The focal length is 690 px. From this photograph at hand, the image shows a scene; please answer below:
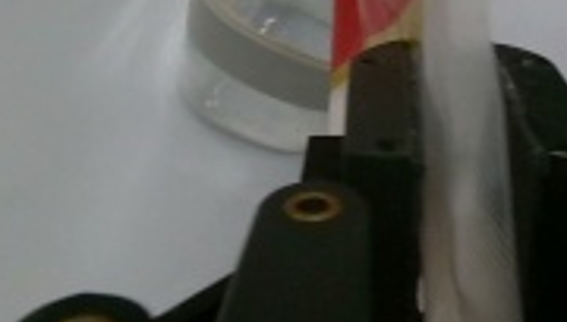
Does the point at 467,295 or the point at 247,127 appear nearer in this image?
the point at 467,295

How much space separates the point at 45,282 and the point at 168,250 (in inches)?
1.76

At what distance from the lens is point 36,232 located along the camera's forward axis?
10.89 inches

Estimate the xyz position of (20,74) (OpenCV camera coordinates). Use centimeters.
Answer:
(-10.5, -3.6, 28.9)

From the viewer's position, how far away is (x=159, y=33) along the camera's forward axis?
302mm

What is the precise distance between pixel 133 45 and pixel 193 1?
9.2 cm

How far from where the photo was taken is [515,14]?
33.5cm

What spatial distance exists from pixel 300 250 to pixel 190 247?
220 mm

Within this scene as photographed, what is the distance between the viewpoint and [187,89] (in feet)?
0.956

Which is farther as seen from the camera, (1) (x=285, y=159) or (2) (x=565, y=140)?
(1) (x=285, y=159)

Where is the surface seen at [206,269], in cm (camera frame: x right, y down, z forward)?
(-2.9, 4.2, 28.3)

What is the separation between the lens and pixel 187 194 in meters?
0.289

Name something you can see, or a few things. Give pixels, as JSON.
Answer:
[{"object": "jar", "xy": [253, 29]}]

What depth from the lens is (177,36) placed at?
0.304 m

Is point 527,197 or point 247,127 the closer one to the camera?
point 527,197

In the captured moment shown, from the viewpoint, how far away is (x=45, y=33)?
0.295 metres

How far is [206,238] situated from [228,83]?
0.208ft

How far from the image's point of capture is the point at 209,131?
0.972ft
